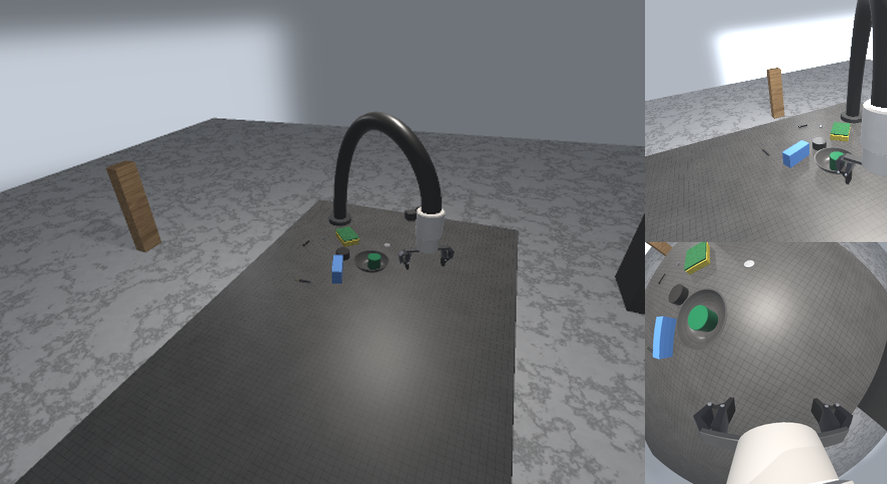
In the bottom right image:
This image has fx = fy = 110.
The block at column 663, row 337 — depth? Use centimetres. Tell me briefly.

Looks like 15.2 centimeters.

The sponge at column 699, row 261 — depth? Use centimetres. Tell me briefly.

Looks like 13.1 centimeters.

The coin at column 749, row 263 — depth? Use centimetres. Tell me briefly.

Looks like 15.7 centimeters.

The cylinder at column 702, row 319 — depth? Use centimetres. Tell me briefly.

Looks like 13.7 centimeters.

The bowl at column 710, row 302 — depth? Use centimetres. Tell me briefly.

Looks like 16.7 centimeters.

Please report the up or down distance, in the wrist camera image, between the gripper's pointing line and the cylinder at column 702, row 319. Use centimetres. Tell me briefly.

It's 11.4 centimeters up.

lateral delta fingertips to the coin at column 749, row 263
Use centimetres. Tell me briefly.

For the coin at column 749, row 263: 4.6 centimeters left.

